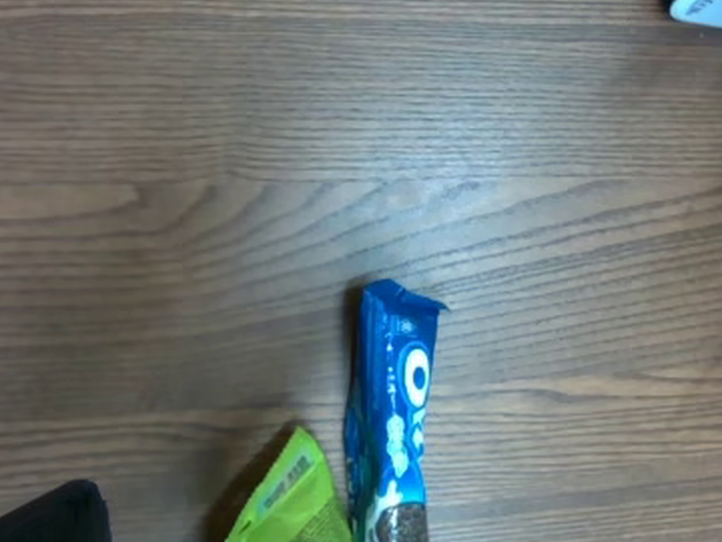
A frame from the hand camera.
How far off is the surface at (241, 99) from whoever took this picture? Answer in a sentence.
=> The distance between the lens and the surface at (241, 99) is 36.2cm.
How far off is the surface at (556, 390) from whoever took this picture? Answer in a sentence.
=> The distance between the lens and the surface at (556, 390) is 38.4cm.
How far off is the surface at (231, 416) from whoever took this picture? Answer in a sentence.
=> The distance between the lens and the surface at (231, 416) is 36.7cm.
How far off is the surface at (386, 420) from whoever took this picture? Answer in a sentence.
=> The distance between the lens and the surface at (386, 420) is 32.5cm.
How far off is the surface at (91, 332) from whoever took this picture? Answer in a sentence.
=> The distance between the lens and the surface at (91, 332) is 35.9cm.
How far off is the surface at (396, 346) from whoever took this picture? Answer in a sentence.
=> The distance between the lens and the surface at (396, 346) is 32.5cm.
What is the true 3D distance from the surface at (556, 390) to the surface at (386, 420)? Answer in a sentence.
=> The surface at (386, 420) lies at a distance from the surface at (556, 390) of about 12.1cm.
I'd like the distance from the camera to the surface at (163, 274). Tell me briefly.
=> The scene depth at the surface at (163, 274) is 36.1cm.
